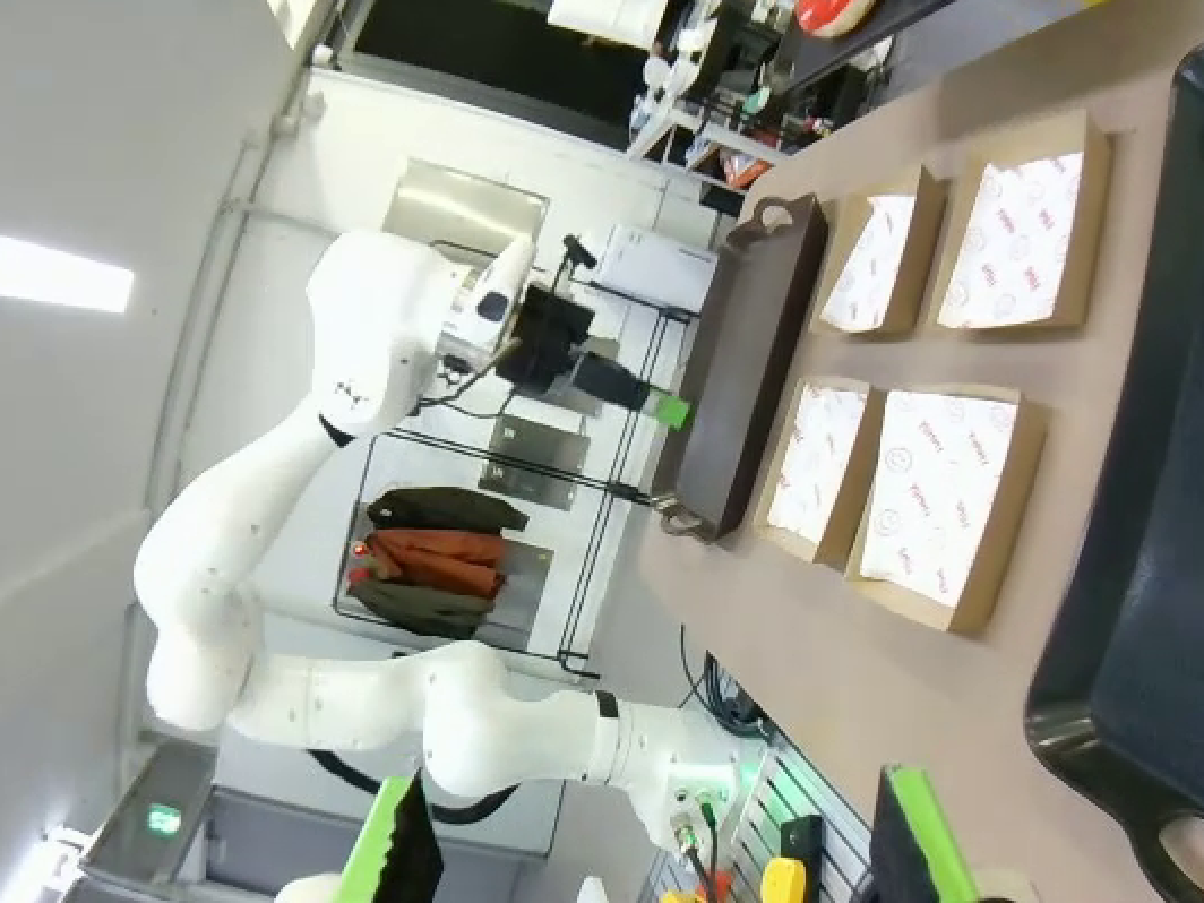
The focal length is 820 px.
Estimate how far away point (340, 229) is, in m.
3.801
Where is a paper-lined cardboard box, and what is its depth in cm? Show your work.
Location: (809, 508)
Endpoints: (797, 555), (845, 378)
Span in pixels = sqrt((845 - 797)^2 + (555 - 378)^2) = 183 px
Real span ≈ 15.1 cm
Distance from the camera = focal length * real span / span in pixels = 820 * 15.1 / 183 = 67.7 cm
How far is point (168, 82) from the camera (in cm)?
238.4
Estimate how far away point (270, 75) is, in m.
3.289
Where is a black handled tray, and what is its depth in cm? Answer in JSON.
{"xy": [1191, 693], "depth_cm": 29.5}
